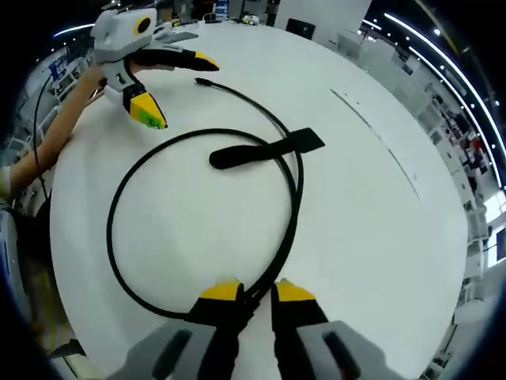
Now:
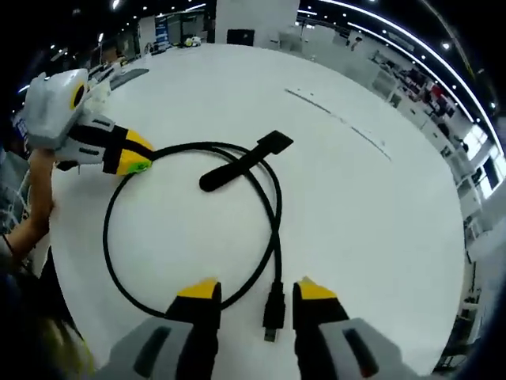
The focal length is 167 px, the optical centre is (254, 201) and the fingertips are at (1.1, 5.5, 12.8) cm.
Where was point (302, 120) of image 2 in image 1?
[341, 126]
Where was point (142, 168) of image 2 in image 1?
[153, 125]
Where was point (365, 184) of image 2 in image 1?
[385, 213]
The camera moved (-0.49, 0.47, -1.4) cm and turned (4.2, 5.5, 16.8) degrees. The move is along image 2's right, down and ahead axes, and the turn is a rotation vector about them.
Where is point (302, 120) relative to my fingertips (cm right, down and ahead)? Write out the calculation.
Match in image 1: (341, 126)
Lens distortion: too large to triangulate
Estimated depth ≈ 26.3 cm
Right of the camera ≈ 8.4 cm
Down from the camera ≈ -14.4 cm
Offset = (right, down, depth) - fingertips = (8.4, -14.4, 26.3) - (1.1, 5.5, 12.8) = (7.3, -19.9, 13.5) cm
Between the fingers? no
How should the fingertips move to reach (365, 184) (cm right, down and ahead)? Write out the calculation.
Match in image 1: (385, 213)
Lens distortion: too large to triangulate
Estimated depth ≈ 20.6 cm
Right of the camera ≈ 16.3 cm
Down from the camera ≈ -2.6 cm
Offset = (right, down, depth) - fingertips = (16.3, -2.6, 20.6) - (1.1, 5.5, 12.8) = (15.2, -8.1, 7.8) cm
Between the fingers? no
